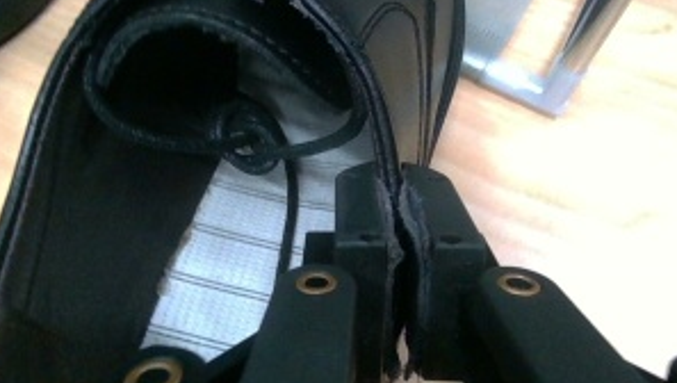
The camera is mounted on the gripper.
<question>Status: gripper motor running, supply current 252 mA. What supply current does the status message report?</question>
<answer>The reported supply current is 252 mA.</answer>
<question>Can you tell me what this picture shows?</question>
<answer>A black gripper is pinching the edge of a dark shoe with a knotted lace and a pale, lined insole, above a light wooden surface.</answer>
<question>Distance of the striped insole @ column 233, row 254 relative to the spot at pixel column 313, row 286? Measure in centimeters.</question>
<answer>11.3</answer>
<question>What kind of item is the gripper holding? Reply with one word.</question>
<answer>Shoe</answer>
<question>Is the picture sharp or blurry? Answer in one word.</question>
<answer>Blurry</answer>
